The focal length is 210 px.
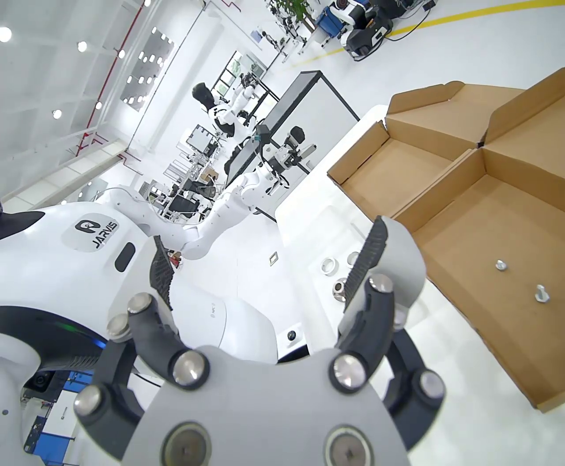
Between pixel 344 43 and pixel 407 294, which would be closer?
pixel 407 294

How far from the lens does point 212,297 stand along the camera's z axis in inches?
21.09

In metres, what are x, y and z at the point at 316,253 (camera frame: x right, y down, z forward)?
(0.129, 0.089, 0.628)

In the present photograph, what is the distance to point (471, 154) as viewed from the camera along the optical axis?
1.138 feet

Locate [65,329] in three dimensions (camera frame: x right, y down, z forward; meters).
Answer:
(-0.290, 0.150, 0.282)

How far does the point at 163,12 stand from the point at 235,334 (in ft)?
19.365

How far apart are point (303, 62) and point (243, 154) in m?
4.498

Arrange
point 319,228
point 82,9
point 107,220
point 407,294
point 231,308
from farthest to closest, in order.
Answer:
point 82,9
point 319,228
point 231,308
point 107,220
point 407,294

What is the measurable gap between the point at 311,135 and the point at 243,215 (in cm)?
62.0

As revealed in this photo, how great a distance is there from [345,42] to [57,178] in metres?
5.979

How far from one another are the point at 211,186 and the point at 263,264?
72.98 inches

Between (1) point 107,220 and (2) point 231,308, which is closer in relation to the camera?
(1) point 107,220

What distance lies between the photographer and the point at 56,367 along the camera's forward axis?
0.998 ft

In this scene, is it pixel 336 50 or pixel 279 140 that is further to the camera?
pixel 336 50

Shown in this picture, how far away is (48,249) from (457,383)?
0.612 m

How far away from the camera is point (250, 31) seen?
4.114m

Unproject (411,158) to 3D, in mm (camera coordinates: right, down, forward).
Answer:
(360, -168, 530)

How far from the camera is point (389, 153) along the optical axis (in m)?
0.601

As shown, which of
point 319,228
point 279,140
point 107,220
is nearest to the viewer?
point 107,220

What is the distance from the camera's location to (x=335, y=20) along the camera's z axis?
3.612 meters

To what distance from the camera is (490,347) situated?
24.9 cm

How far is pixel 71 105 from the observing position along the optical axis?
13.520 feet

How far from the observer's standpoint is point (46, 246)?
294 mm
